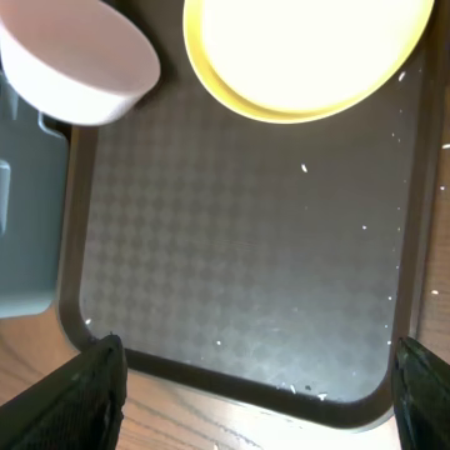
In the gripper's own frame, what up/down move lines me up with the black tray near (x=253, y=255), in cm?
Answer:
down by 8.3
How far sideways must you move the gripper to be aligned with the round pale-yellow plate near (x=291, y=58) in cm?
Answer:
right by 2.7
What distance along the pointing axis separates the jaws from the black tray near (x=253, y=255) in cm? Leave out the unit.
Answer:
20.5
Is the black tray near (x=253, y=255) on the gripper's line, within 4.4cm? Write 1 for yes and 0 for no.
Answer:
0
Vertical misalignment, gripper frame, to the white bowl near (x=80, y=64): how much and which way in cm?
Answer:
up by 5.4
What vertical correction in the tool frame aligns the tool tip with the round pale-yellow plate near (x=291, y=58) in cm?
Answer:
up by 5.8
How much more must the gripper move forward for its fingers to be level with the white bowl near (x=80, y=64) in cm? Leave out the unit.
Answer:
24.9
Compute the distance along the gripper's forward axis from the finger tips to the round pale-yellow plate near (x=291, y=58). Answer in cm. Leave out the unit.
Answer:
26.0
